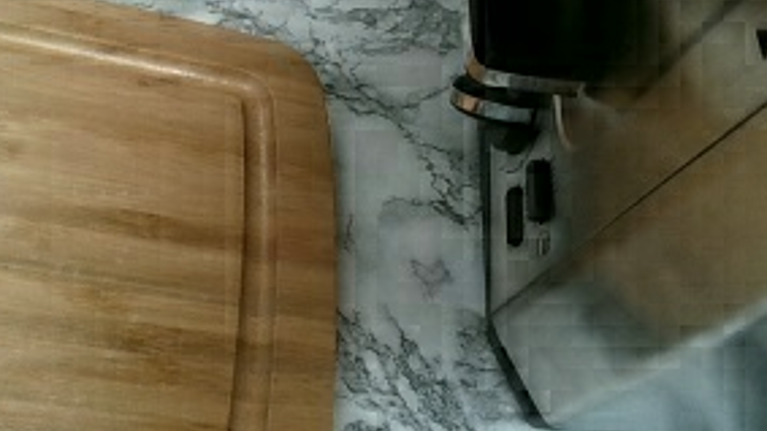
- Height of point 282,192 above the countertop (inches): 0.7
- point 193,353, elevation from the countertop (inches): 0.7
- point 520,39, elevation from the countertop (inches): 3.8
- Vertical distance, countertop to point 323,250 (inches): 0.7
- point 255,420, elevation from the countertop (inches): 0.7
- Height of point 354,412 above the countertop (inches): 0.0
